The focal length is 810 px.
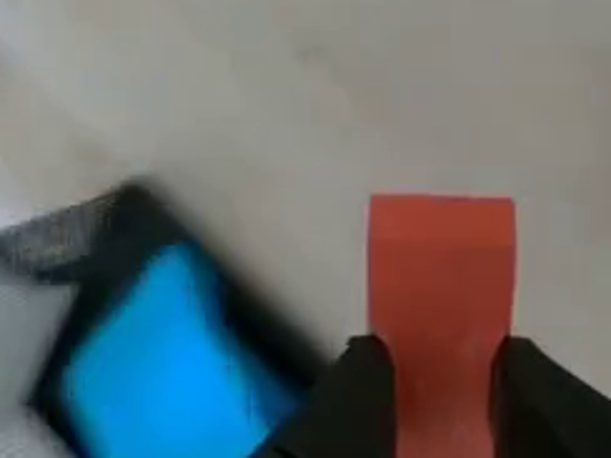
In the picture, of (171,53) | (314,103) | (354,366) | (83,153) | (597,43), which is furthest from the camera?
(83,153)

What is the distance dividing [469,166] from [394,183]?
1.9 centimetres

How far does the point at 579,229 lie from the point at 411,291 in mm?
70

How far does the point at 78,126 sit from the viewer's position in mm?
231

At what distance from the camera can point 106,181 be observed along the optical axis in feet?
0.76

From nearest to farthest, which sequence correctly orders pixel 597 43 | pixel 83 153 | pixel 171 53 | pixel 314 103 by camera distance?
pixel 597 43 → pixel 314 103 → pixel 171 53 → pixel 83 153

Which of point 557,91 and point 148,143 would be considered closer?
point 557,91

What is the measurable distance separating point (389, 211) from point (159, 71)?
12.3 centimetres

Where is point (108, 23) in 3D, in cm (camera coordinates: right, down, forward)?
(-5.1, -5.3, 21.4)

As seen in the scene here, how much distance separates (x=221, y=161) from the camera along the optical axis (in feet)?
0.67

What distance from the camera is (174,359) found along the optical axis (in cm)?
21.9

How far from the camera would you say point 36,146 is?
24.4 centimetres

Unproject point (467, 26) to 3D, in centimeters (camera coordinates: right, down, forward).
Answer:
(3.2, -4.0, 15.8)

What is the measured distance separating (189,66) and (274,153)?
0.103 feet

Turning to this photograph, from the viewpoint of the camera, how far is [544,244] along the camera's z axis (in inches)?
6.35

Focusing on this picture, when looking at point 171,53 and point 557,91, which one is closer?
point 557,91

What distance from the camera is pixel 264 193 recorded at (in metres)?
0.20

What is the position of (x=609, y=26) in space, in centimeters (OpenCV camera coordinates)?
(5.5, -3.7, 14.2)

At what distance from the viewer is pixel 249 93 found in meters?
0.19

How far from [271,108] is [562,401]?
12.3 cm

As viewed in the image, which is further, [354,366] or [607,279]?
[607,279]

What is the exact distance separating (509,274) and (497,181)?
0.225ft

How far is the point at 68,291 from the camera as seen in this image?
0.25 metres
